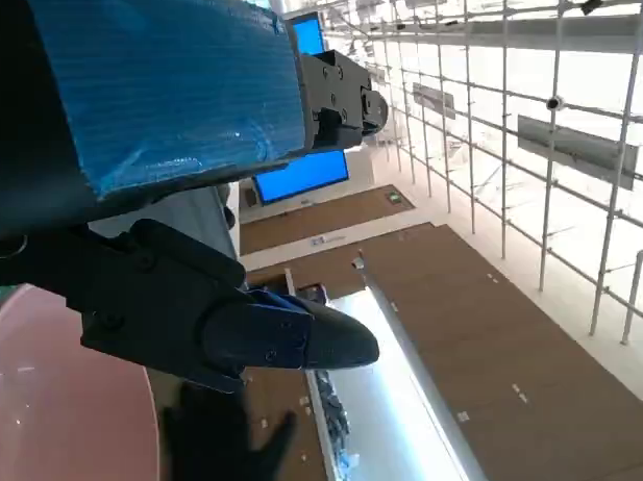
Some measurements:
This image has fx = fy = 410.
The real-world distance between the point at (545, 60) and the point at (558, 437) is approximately 2.60 metres.
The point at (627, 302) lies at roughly 2.78 metres from the camera.
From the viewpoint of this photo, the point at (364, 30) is 4.81 metres away.
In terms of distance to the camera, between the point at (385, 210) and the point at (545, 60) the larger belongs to the point at (385, 210).
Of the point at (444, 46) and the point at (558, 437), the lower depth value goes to the point at (558, 437).
